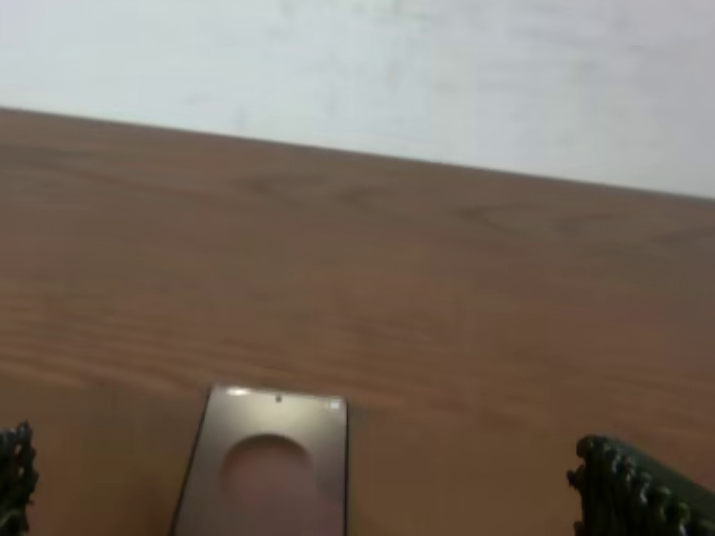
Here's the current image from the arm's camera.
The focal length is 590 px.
How far is pixel (310, 57) located from the phone at pixel (261, 494)? Give it in mm. Digits only. Answer: 415
How far from the camera would you say pixel (610, 175) is? Give it in mm. Digits only. Answer: 657
Checking: how far is the phone at pixel (261, 494) from my camera right now? Give it in mm. Digits only. Answer: 281
Compute the depth of pixel (263, 206) in camera coordinates. Give it in mm. Digits only. Answer: 497
How far do you reckon pixel (577, 13) is from pixel (181, 177)? Give it in mm. Digits only. Answer: 392
distance camera pixel (453, 482)
Give it in mm. Digits only. Answer: 307
How far is pixel (491, 230) from me, looking through this camera? Give it in mm. Digits only. Answer: 528
